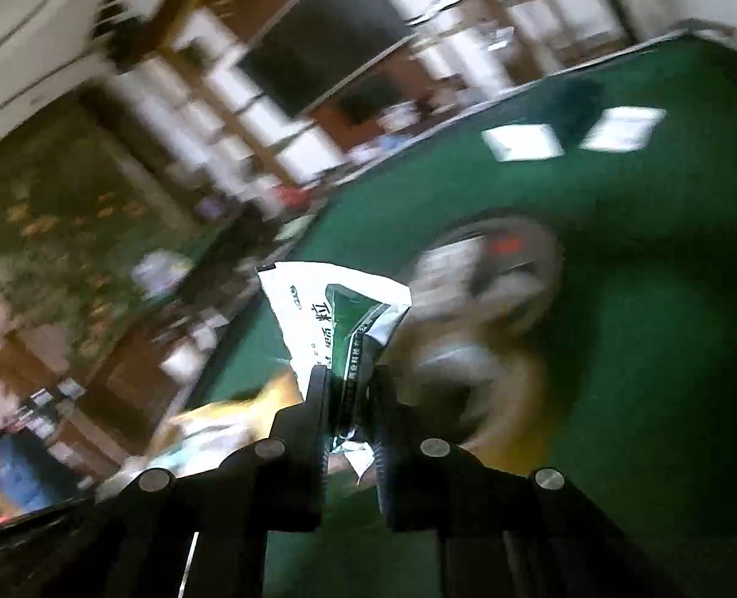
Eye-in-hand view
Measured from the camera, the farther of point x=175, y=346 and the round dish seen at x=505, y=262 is point x=175, y=346.
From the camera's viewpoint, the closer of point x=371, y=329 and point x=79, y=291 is point x=371, y=329.
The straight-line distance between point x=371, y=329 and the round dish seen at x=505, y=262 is 27 centimetres.
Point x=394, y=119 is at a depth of 274 centimetres.
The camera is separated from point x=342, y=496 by 27 centimetres.
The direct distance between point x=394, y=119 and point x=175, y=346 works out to 252 centimetres.
